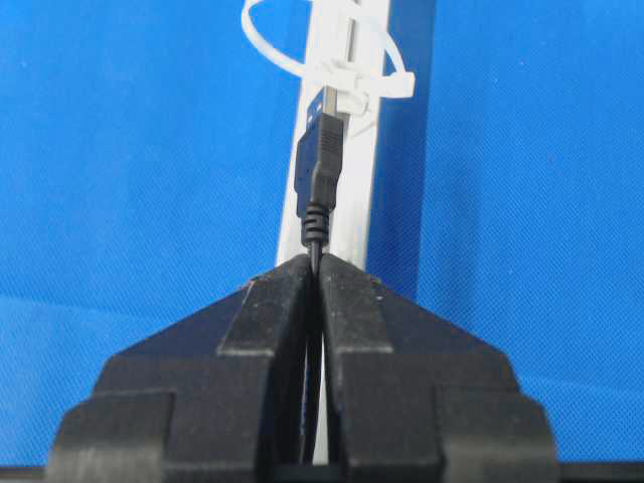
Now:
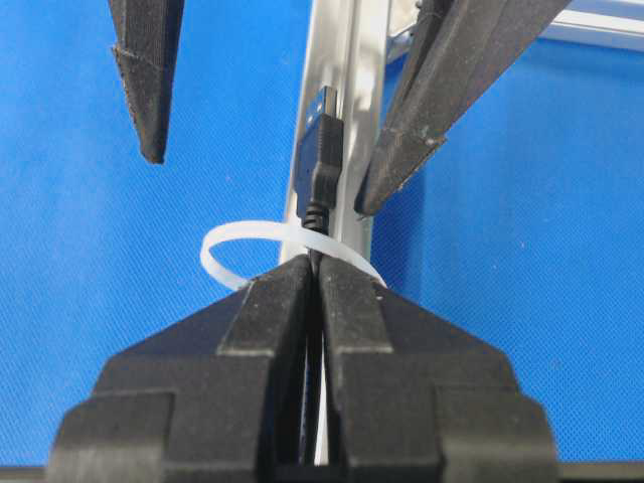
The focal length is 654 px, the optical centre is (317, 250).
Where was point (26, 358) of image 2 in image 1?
[84, 142]
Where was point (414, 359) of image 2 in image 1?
on the gripper
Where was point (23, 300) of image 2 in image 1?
[80, 96]
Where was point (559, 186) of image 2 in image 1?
[554, 17]
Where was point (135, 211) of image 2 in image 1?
[175, 28]
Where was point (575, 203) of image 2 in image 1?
[567, 31]
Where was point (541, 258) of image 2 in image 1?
[536, 74]
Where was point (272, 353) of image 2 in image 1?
on the gripper
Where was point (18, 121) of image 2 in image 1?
out of view
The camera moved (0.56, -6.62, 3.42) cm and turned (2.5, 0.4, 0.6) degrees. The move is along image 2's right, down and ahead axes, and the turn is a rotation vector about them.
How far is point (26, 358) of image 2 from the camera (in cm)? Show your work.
Match in image 1: (84, 142)
Lens distortion: small
Without the rotation = (84, 142) rotated by (-2.5, -0.4, -0.6) degrees = (79, 173)
Shift in y = 173 − 358 = -185 px
Pixels from centre = 173 − 250 = -77 px
Depth = (focal length × move down − pixels from centre × move ahead) / shift = (654 × (-6.62) − (-77) × 3.42) / (-185) = (-4329.48 − (-263.34)) / (-185) = -4066.14 / (-185) = 22.0 cm
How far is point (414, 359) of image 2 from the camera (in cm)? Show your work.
Match in image 1: it moves with the camera, so can't triangulate
Depth by eye ≈ 8.8 cm
